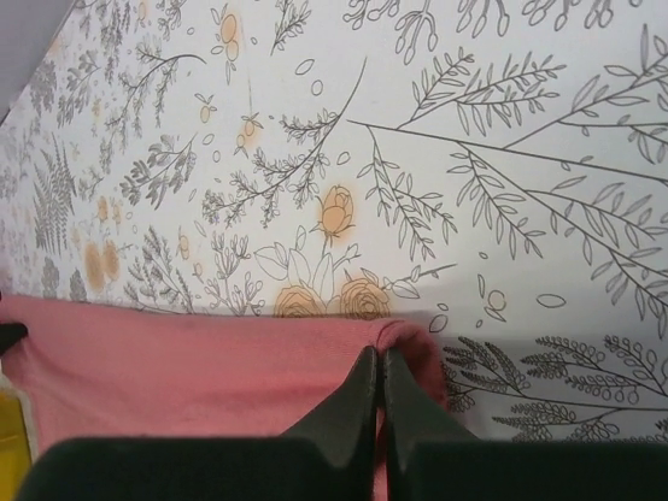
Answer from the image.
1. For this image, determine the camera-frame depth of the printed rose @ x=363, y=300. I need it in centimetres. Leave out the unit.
17.8
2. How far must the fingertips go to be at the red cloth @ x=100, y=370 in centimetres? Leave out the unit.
34.1
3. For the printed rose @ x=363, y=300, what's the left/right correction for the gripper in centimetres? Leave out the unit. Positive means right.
-0.7
